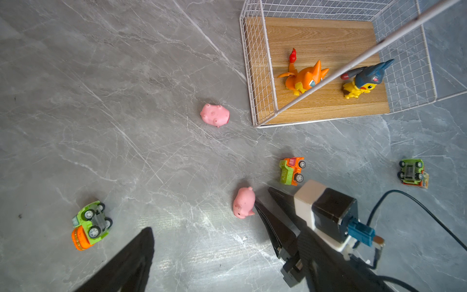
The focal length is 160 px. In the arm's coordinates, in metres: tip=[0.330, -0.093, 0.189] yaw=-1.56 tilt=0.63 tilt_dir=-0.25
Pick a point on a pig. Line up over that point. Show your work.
Pig: at (244, 203)
Going straight down, the gripper lands at: (206, 192)
Error right in the image ≈ 0.056 m
Error up in the image ≈ -0.014 m
Image right, in the arm's axes = (cos(yaw), sin(yaw)) = (cos(-1.56), sin(-1.56)) = (0.011, -1.000)
Image up, in the arm's axes = (-sin(yaw), cos(yaw)) = (1.000, 0.011)
Move = error right × image right + error up × image up = 0.056 × (0.011, -1.000) + (-0.014) × (1.000, 0.011) = (-0.013, -0.056) m
New position = tip + move = (0.330, -0.093) + (-0.013, -0.056) = (0.317, -0.149) m
Distance to move = √((-0.013)² + (-0.056)²) = 0.057 m
Already lined up (within 0.02 m)? 0.057 ≥ 0.02, so no
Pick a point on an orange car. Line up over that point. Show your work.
Orange car: at (292, 164)
Going straight down, the gripper lands at: (206, 192)
Error right in the image ≈ 0.140 m
Error up in the image ≈ 0.040 m
Image right, in the arm's axes = (cos(yaw), sin(yaw)) = (cos(-1.56), sin(-1.56)) = (0.011, -1.000)
Image up, in the arm's axes = (-sin(yaw), cos(yaw)) = (1.000, 0.011)
Move = error right × image right + error up × image up = 0.140 × (0.011, -1.000) + 0.040 × (1.000, 0.011) = (0.042, -0.140) m
New position = tip + move = (0.330, -0.093) + (0.042, -0.140) = (0.372, -0.233) m
Distance to move = √(0.042² + (-0.140)²) = 0.146 m
Already lined up (within 0.02 m)? 0.146 ≥ 0.02, so no
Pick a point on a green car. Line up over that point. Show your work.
Green car: at (411, 173)
Going straight down, the gripper lands at: (206, 192)
Error right in the image ≈ 0.402 m
Error up in the image ≈ 0.023 m
Image right, in the arm's axes = (cos(yaw), sin(yaw)) = (cos(-1.56), sin(-1.56)) = (0.011, -1.000)
Image up, in the arm's axes = (-sin(yaw), cos(yaw)) = (1.000, 0.011)
Move = error right × image right + error up × image up = 0.402 × (0.011, -1.000) + 0.023 × (1.000, 0.011) = (0.027, -0.402) m
New position = tip + move = (0.330, -0.093) + (0.027, -0.402) = (0.357, -0.495) m
Distance to move = √(0.027² + (-0.402)²) = 0.403 m
Already lined up (within 0.02 m)? 0.403 ≥ 0.02, so no
